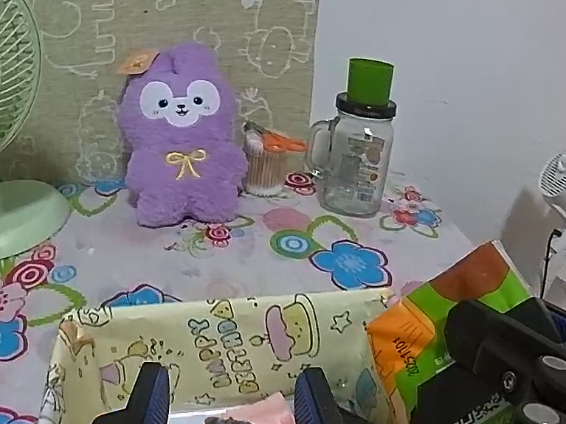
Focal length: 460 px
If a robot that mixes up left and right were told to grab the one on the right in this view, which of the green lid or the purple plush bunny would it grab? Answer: the purple plush bunny
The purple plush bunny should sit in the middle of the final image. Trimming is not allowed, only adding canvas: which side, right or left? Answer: left
